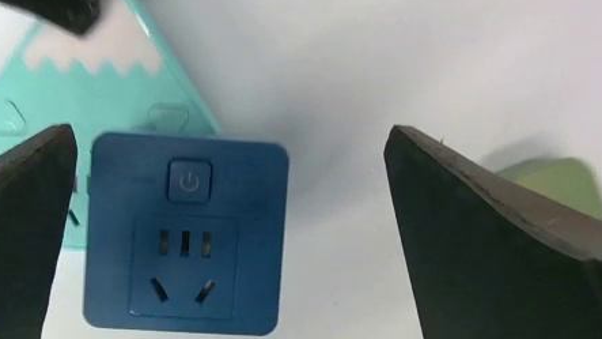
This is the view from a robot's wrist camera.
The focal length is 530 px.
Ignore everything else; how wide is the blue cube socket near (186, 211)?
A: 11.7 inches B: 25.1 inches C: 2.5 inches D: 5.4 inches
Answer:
C
